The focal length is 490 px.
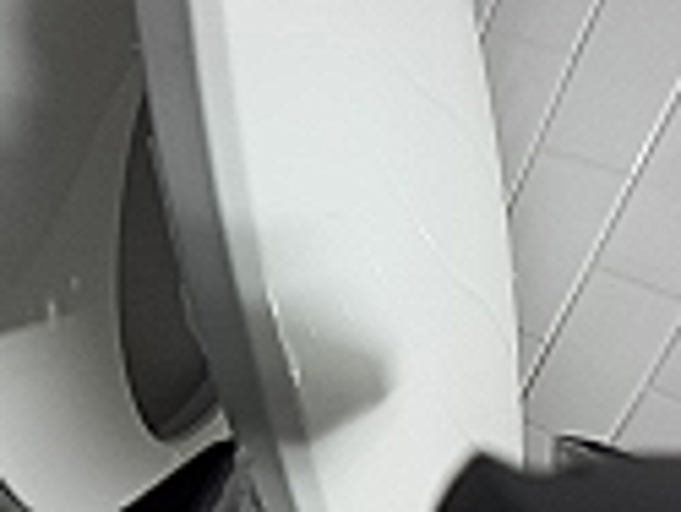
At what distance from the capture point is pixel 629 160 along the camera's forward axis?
43.7 cm

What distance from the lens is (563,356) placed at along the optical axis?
47.4cm

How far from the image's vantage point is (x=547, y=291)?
470mm

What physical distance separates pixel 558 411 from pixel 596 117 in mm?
275

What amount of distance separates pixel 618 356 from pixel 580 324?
4.3 cm

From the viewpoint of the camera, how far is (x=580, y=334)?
464 millimetres

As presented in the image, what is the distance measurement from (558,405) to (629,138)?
0.253m

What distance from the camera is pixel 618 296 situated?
0.451 meters

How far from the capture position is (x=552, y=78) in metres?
0.443

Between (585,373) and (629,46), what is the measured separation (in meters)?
0.289

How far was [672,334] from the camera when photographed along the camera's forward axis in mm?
437

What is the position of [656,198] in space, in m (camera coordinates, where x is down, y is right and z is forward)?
(-0.049, 0.273, 0.437)

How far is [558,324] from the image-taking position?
0.472 meters

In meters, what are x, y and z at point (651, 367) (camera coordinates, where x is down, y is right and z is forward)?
(0.100, 0.276, 0.444)

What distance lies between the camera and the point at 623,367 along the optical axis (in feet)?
1.488

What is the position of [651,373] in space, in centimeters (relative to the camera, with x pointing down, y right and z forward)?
(10.5, 27.6, 44.5)

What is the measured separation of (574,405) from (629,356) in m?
0.067
